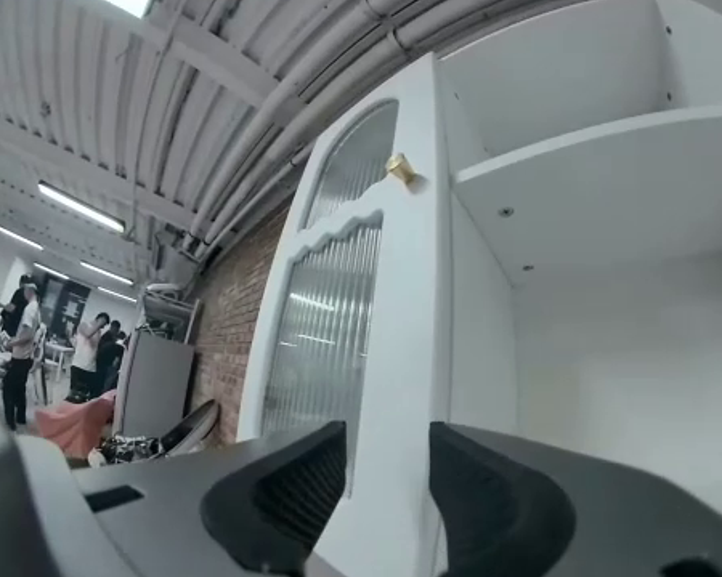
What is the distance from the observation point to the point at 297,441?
0.077 metres

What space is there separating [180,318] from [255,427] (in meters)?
2.911

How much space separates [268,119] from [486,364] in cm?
140.6

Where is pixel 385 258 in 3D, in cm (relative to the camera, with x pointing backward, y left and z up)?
(-18.5, -1.9, 2.3)

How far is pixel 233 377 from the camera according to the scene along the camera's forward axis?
47.50 inches

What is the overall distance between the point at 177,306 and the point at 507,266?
3.008 metres

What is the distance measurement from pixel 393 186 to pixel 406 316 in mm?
130

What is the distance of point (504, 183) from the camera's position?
18.2 cm

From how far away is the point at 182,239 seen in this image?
2.824 metres

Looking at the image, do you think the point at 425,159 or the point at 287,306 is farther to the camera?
the point at 287,306

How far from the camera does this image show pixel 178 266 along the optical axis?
3.095 meters

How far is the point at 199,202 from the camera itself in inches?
93.21

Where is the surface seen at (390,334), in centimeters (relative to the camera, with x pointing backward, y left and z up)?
(-15.4, -1.9, -3.0)

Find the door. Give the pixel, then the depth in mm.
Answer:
(405, 366), 136 mm

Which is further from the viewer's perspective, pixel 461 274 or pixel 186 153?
pixel 186 153

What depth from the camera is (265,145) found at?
1578mm

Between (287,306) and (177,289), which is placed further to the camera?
(177,289)

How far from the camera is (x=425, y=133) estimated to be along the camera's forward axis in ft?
0.700
